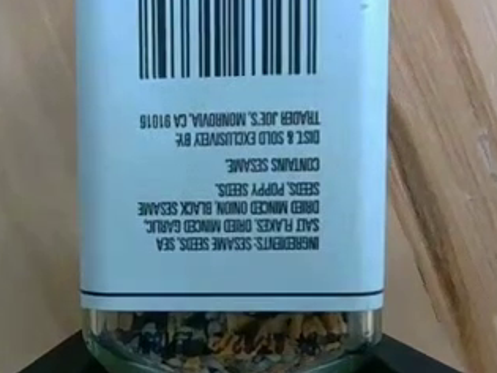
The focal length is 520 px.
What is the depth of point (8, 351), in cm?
12.1
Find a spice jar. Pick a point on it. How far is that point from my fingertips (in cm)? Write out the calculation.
Where the fingertips would meet: pixel (234, 343), depth ≈ 10.9 cm
Spice jar: pixel (234, 70), depth ≈ 6.4 cm
Forward = object depth − fingertip depth = 6.4 − 10.9 = -4.5 cm
Right of the fingertips ≈ -0.4 cm
Down from the fingertips ≈ -4.2 cm
Distance = √(forward² + right² + down²) = √((-4.5)² + (-0.4)² + (-4.2)²) = 6.2 cm
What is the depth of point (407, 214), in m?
0.111
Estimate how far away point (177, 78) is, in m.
0.065
